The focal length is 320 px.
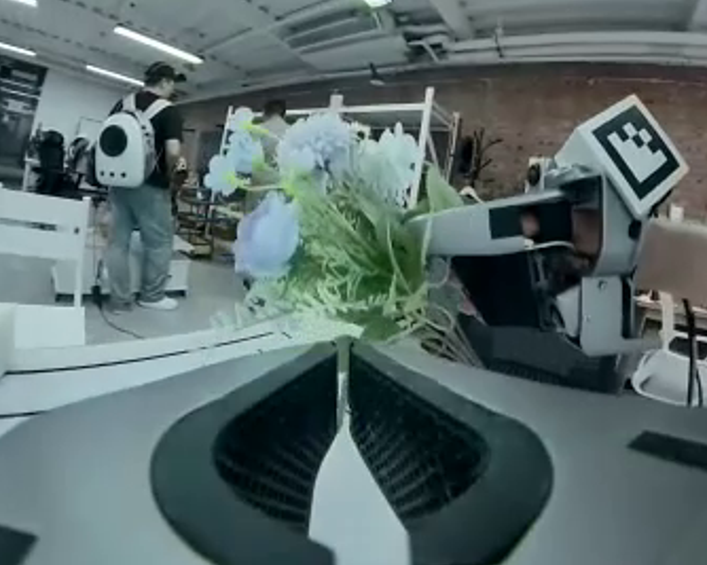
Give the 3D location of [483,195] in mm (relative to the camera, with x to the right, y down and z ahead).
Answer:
(1129, -700, 2580)

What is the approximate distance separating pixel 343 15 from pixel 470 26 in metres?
1.25

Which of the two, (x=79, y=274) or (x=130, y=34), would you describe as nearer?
(x=79, y=274)

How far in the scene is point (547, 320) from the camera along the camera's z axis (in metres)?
0.22

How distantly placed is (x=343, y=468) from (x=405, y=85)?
338.1cm

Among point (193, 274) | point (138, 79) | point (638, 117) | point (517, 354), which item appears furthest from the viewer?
point (138, 79)

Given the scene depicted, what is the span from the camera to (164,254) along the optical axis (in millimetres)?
1976

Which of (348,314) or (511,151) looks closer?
(348,314)

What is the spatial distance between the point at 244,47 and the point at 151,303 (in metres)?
3.54

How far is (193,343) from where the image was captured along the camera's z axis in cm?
48.7

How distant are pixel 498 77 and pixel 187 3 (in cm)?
344.5

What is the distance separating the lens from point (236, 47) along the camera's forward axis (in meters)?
3.41

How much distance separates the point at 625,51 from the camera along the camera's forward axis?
60.42 inches

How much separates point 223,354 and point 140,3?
437.2cm

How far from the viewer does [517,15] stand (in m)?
1.96

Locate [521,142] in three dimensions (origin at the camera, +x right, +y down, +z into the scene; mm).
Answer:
(1444, -1098, 2340)

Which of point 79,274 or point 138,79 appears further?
point 138,79

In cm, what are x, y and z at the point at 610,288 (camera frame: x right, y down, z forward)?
(15.6, 1.3, 17.2)

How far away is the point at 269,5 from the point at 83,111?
3.98m

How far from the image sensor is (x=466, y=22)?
2.15m

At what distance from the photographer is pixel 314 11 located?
2.34m

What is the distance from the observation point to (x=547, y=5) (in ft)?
5.67

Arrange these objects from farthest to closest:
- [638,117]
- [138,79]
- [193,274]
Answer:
[138,79]
[193,274]
[638,117]
